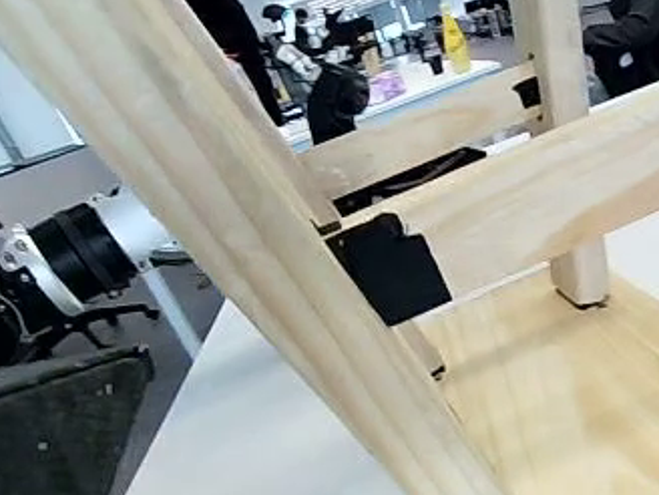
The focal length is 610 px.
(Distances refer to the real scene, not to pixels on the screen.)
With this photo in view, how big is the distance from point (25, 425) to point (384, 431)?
94 millimetres

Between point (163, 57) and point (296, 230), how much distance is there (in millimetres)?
38

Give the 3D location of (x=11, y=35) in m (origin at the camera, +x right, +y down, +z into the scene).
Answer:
(-0.051, -0.034, 0.116)

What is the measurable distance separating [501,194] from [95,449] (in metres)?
0.10

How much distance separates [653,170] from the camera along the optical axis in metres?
0.14

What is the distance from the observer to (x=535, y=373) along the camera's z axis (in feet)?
0.99

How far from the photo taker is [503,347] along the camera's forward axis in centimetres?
34.1

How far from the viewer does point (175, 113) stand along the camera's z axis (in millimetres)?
122

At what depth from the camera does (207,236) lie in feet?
0.42

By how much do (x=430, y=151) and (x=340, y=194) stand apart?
50 millimetres

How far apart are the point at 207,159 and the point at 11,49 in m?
0.03

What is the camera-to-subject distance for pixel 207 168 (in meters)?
0.12

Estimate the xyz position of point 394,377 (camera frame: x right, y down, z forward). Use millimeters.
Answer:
(16, 31, 146)

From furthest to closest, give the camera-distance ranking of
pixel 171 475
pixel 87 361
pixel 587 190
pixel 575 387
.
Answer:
pixel 171 475
pixel 575 387
pixel 587 190
pixel 87 361

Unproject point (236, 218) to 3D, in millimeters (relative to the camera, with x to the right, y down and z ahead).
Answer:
(-18, -5, 128)

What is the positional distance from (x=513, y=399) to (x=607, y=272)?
106 millimetres

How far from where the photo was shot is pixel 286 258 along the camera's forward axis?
132mm

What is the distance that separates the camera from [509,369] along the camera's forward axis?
12.43 inches

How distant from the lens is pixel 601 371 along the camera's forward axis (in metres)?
0.28

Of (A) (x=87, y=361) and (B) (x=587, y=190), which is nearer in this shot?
(A) (x=87, y=361)

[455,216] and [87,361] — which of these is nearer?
[87,361]

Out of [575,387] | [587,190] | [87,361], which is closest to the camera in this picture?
[87,361]

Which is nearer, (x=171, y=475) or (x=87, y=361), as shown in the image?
(x=87, y=361)
